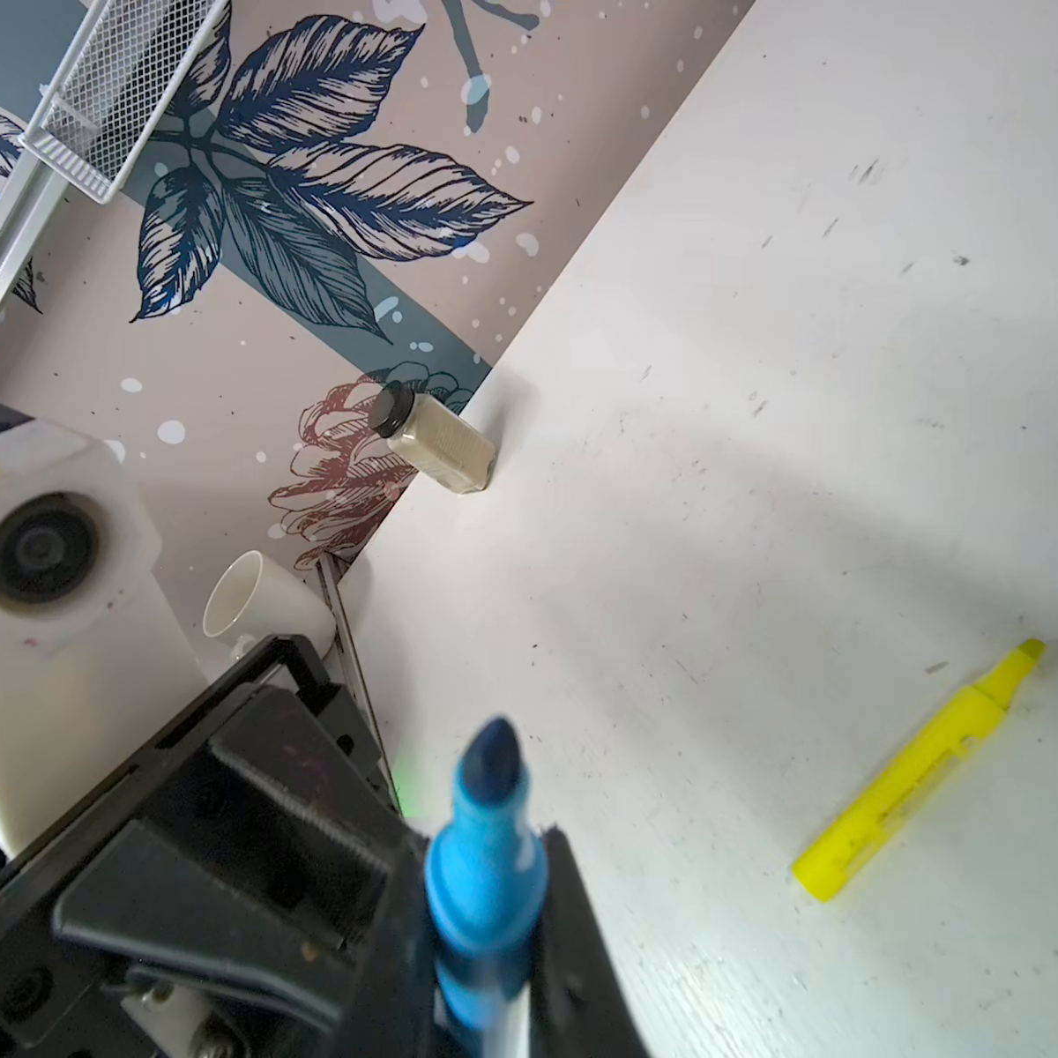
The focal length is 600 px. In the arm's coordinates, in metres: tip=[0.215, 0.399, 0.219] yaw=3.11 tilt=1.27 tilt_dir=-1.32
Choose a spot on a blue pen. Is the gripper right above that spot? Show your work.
Blue pen: pixel (488, 868)
Spot straight below the gripper: (864, 960)
Error right in the image ≈ 0.021 m (as if seen from straight overhead; perspective puts the point's pixel left of the landing spot)
Error up in the image ≈ -0.007 m (as if seen from straight overhead; perspective puts the point's pixel above the landing spot)
Image right, in the arm's axes = (cos(yaw), sin(yaw)) = (cos(3.11), sin(3.11)) = (-1.000, 0.032)
Image up, in the arm's axes = (-sin(yaw), cos(yaw)) = (-0.032, -1.000)
Move = error right · image right + error up · image up = 0.021 · (-1.000, 0.032) + (-0.007) · (-0.032, -1.000) = (-0.021, 0.008) m
Target = tip + move = (0.215, 0.399) + (-0.021, 0.008) = (0.194, 0.407) m
Length of the move = √((-0.021)² + 0.008²) = 0.022 m
Lined up (within 0.02 m)? 0.022 ≥ 0.02, so no
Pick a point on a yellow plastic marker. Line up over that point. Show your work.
Yellow plastic marker: pixel (975, 711)
Spot straight below the gripper: (864, 960)
Error right in the image ≈ 0.067 m
Error up in the image ≈ 0.063 m
Image right, in the arm's axes = (cos(yaw), sin(yaw)) = (cos(3.11), sin(3.11)) = (-1.000, 0.032)
Image up, in the arm's axes = (-sin(yaw), cos(yaw)) = (-0.032, -1.000)
Move = error right · image right + error up · image up = 0.067 · (-1.000, 0.032) + 0.063 · (-0.032, -1.000) = (-0.069, -0.061) m
Target = tip + move = (0.215, 0.399) + (-0.069, -0.061) = (0.146, 0.338) m
Length of the move = √((-0.069)² + (-0.061)²) = 0.092 m
Already lined up (within 0.02 m)? 0.092 ≥ 0.02, so no
